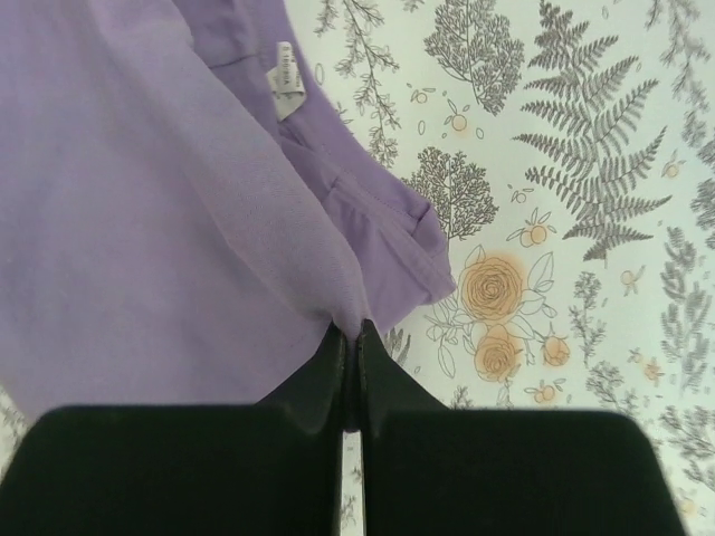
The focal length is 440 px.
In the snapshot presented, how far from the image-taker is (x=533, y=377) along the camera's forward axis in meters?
0.266

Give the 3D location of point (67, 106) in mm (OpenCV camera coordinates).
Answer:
(-132, -76, 197)

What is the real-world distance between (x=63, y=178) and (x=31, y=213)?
2.1 cm

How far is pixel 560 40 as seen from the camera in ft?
0.845

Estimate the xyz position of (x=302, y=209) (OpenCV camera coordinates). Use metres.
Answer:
(-0.018, -0.021, 0.143)

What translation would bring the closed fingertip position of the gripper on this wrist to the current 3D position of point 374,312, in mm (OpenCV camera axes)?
(11, 2, 89)

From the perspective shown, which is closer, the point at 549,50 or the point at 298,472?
the point at 298,472

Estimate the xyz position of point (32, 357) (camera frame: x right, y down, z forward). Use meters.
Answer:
(-0.149, 0.039, 0.199)

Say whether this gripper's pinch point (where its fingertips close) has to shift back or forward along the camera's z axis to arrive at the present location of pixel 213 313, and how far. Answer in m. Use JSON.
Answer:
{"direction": "forward", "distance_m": 0.055}

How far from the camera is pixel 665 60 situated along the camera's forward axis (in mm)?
269

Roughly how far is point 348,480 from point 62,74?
0.219m

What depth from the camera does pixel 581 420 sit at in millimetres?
33

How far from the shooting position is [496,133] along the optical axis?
255mm

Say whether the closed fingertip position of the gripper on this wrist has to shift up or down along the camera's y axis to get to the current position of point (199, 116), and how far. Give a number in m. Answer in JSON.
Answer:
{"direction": "up", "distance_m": 0.073}

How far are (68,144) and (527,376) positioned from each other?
273 mm

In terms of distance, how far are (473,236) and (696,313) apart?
0.162m

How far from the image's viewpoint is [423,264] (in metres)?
0.243

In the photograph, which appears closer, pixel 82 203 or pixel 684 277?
pixel 82 203

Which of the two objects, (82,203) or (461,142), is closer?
(82,203)

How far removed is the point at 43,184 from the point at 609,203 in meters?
0.307

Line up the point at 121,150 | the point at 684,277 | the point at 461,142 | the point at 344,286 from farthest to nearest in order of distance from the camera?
the point at 684,277 → the point at 461,142 → the point at 121,150 → the point at 344,286

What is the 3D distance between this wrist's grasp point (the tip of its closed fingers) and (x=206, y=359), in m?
0.093

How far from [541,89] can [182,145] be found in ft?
0.688

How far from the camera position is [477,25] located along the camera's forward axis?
0.818 ft

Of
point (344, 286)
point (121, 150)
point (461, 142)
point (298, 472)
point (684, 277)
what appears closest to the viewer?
point (298, 472)

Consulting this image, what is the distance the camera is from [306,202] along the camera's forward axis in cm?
14.4

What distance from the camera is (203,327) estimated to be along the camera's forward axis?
0.673 feet
